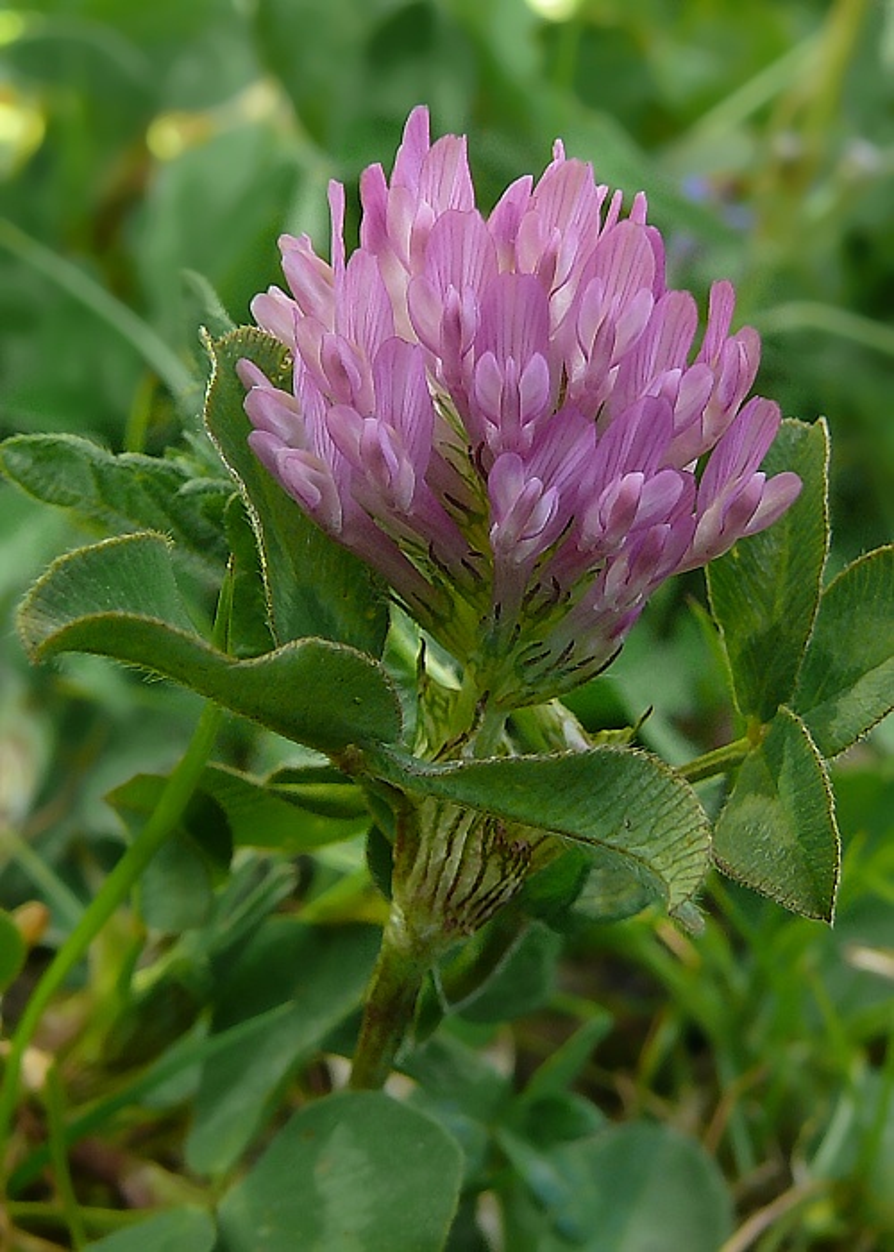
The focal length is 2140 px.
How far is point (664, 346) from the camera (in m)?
0.10
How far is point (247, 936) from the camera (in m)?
0.13
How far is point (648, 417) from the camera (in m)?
0.10
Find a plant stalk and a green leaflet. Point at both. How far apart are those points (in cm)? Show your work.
Plant stalk: at (388, 1006), depth: about 11.7 cm
Green leaflet: at (168, 646), depth: about 9.8 cm
Difference in the image plane: about 2.2 cm
Depth difference = 11.7 - 9.8 = 1.9 cm
Straight-line distance = sqrt(difference in the image plane^2 + depth difference^2) = sqrt(2.2^2 + 1.9^2) = 2.9 cm
